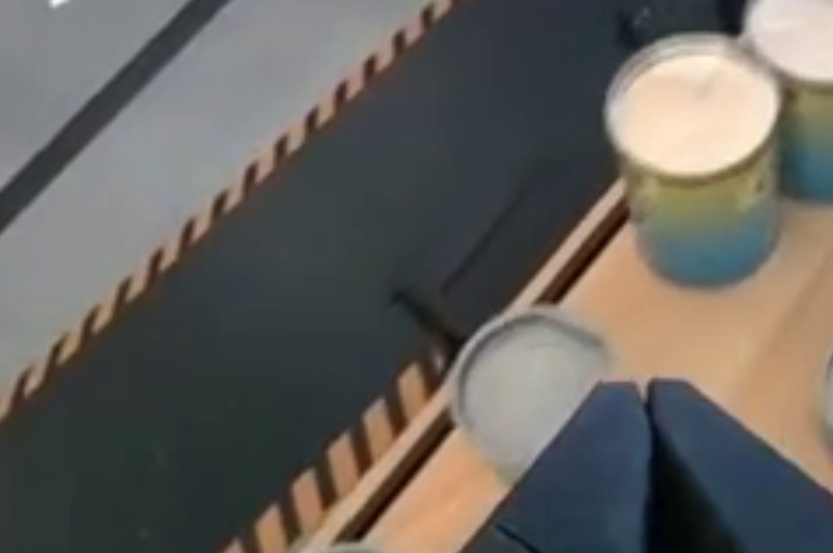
how long is the can @ column 694, row 110 actually, not in the image
No need to be exact. Don't use digits. Eleven centimetres.
For a two-finger grasp, how wide is the can @ column 694, row 110? No need to be exact. Don't use digits. Six centimetres.
